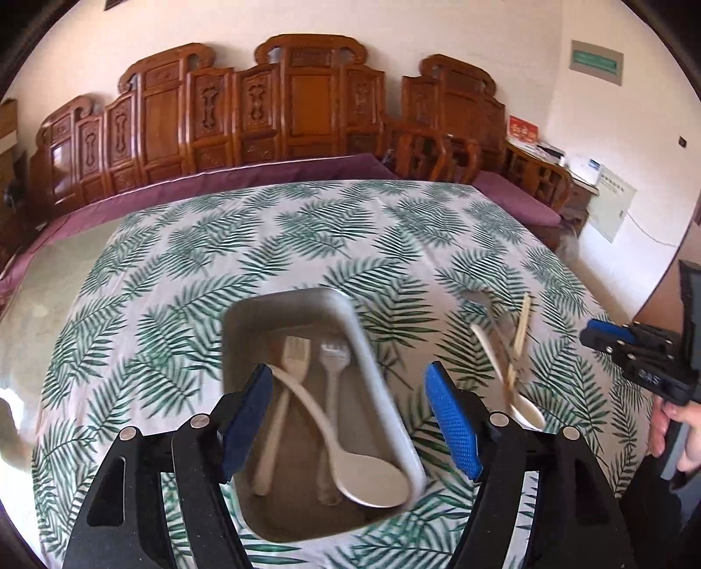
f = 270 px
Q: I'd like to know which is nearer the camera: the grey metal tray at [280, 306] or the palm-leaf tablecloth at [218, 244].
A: the grey metal tray
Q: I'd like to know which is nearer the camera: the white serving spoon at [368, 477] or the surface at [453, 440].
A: the surface at [453, 440]
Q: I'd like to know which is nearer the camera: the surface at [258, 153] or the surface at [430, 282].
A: the surface at [430, 282]
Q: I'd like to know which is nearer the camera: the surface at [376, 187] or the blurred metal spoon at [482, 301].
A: the blurred metal spoon at [482, 301]
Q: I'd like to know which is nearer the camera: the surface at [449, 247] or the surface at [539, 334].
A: the surface at [539, 334]
